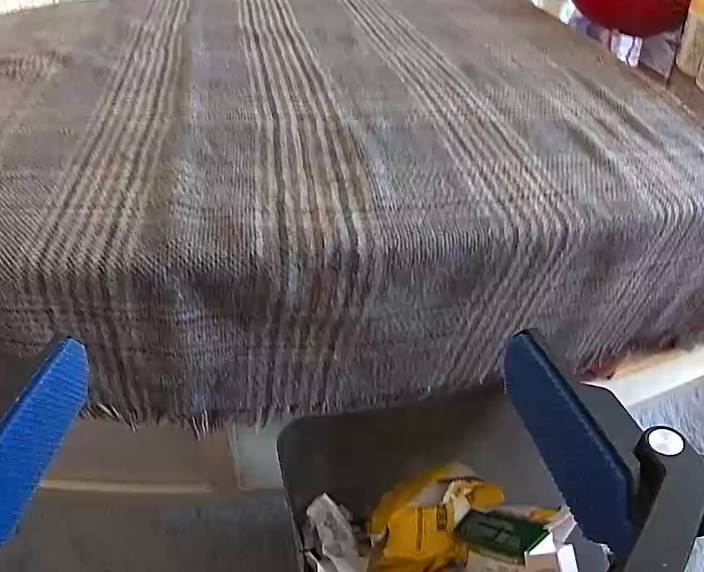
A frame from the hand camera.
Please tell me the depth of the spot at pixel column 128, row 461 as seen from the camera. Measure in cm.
approximately 44.0 cm

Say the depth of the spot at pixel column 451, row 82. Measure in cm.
approximately 39.2 cm

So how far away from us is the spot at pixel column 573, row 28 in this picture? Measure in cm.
approximately 54.9 cm

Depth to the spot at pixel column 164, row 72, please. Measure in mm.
approximately 372 mm

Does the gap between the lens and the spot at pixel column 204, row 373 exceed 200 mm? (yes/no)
yes

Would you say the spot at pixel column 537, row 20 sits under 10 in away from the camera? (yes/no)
no

